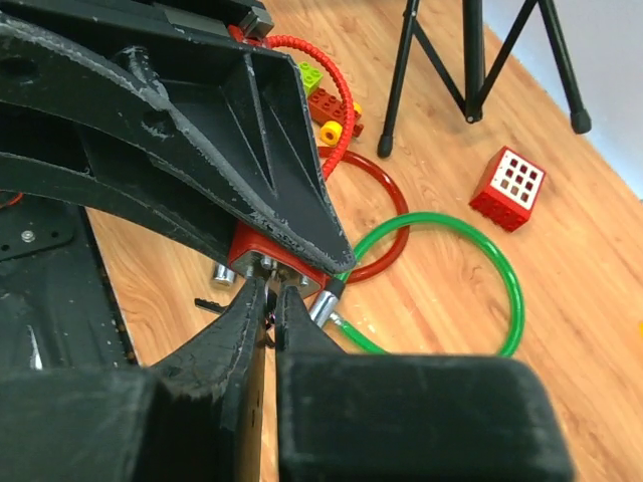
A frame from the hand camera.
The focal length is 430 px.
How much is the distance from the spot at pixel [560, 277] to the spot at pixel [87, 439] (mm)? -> Approx. 590mm
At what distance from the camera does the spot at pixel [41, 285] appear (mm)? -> Approx. 352mm
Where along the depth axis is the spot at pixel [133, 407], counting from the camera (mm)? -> Approx. 33mm
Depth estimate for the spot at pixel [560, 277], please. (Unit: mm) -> Approx. 536mm
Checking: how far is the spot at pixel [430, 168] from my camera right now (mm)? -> Approx. 559mm
